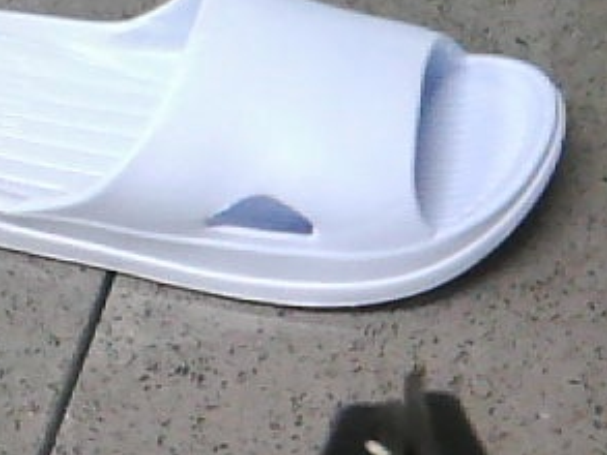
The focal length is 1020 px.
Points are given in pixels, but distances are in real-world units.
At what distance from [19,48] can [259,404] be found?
0.15 meters

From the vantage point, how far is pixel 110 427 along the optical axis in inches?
11.56

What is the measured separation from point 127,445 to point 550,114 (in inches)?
6.38

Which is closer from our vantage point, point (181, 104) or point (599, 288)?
point (181, 104)

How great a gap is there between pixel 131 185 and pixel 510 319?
0.12 m

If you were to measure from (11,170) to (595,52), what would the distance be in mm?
217

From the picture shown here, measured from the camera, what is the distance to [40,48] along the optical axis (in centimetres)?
35.5

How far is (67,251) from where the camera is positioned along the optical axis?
0.32 meters

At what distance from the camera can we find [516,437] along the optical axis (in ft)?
0.94

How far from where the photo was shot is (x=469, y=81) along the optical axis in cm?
34.2

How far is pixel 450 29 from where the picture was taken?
395 millimetres

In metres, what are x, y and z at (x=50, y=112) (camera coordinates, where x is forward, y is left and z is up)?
(0.338, 0.081, 0.037)

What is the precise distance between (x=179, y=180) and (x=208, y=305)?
1.79 inches

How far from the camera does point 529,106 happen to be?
0.33 meters

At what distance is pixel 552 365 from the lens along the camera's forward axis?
30.0cm

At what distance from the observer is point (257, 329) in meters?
0.31

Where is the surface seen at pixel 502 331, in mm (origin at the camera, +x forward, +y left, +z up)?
(308, -61, -32)

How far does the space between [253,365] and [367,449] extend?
0.679ft

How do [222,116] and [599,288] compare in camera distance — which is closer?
[222,116]

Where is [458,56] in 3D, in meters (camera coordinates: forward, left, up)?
(0.345, -0.053, 0.058)
